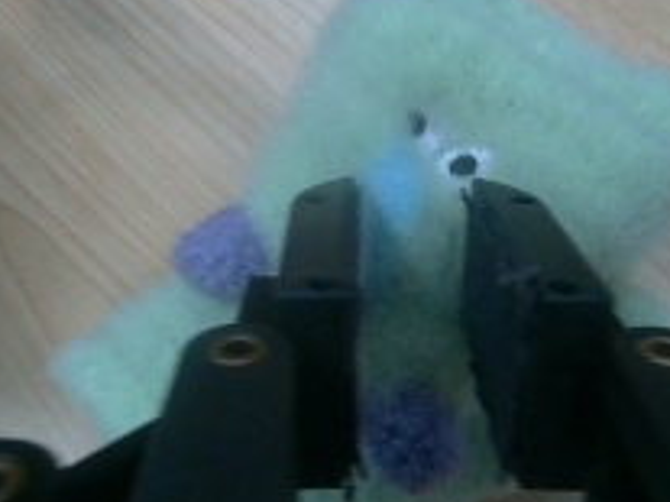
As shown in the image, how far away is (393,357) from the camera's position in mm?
91

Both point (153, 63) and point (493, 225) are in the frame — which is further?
point (153, 63)

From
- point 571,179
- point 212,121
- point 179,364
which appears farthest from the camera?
point 212,121

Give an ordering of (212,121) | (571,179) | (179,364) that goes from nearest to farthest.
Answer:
(179,364) → (571,179) → (212,121)

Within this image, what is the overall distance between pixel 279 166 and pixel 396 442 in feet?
0.14

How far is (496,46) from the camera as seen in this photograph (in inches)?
3.88

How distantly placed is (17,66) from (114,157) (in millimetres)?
41

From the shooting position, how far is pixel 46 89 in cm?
17.9

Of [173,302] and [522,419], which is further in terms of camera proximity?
[173,302]

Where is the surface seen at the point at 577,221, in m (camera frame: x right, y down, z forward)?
(0.032, -0.004, 0.093)

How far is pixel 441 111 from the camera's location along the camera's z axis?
98 millimetres

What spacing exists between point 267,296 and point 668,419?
0.136 ft

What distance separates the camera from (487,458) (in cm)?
9.0

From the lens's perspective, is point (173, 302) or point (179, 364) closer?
point (179, 364)

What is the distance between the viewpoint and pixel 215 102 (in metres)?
0.17

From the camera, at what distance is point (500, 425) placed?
0.08 metres

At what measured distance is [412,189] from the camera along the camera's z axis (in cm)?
9.4

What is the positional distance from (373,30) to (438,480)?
0.06 meters

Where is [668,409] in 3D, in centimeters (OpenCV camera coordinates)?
(2.9, 1.4, 6.2)

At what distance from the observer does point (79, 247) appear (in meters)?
0.16

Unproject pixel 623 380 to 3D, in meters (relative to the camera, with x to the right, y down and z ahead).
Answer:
(0.027, 0.012, 0.067)

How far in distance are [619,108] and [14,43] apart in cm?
15.7
